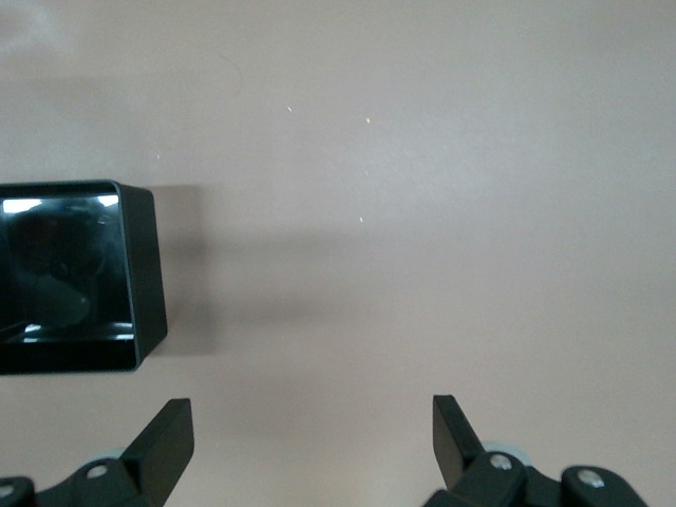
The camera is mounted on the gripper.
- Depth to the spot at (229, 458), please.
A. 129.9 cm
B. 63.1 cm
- B.
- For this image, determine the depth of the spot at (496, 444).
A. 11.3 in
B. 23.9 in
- B.
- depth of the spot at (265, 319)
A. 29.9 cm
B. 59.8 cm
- B.
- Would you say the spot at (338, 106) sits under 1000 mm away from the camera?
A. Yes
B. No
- A.
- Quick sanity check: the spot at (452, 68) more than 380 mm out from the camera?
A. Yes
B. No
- A.
